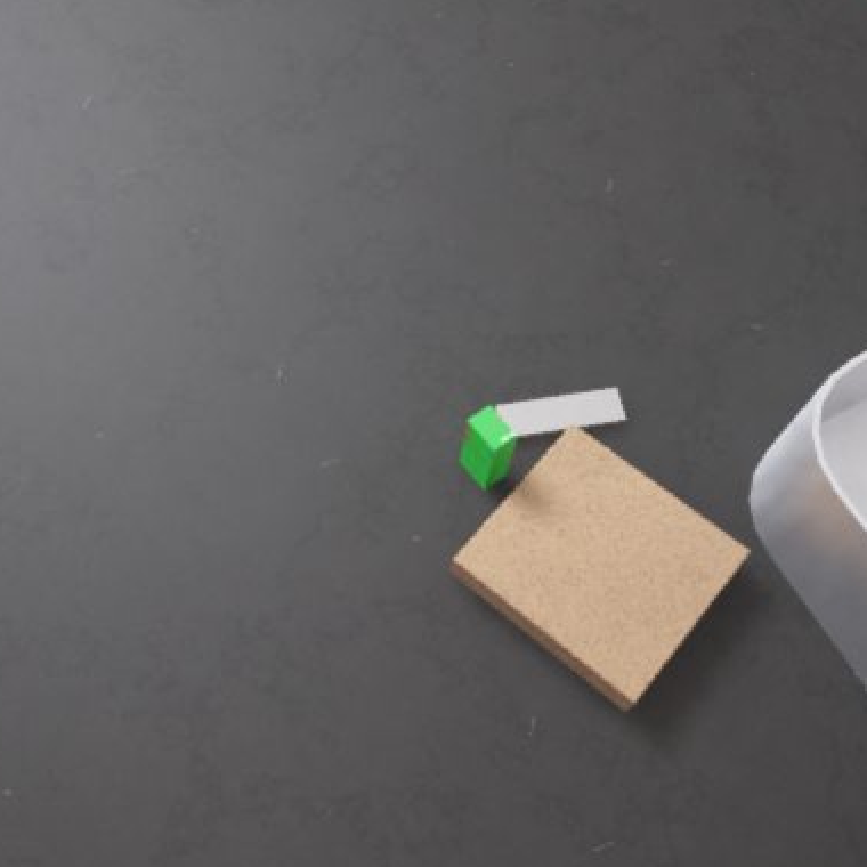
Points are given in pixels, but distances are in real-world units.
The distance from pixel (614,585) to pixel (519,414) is 4.7 inches.
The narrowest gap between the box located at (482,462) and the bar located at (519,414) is 0.5 inches.
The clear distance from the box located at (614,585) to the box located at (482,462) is 0.5 inches.
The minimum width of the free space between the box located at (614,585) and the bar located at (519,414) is 0.2 inches.
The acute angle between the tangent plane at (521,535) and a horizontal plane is 0 deg.
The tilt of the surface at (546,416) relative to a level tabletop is 0 deg.
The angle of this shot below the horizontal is 63 deg.
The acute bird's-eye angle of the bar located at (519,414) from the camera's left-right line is 11 deg.
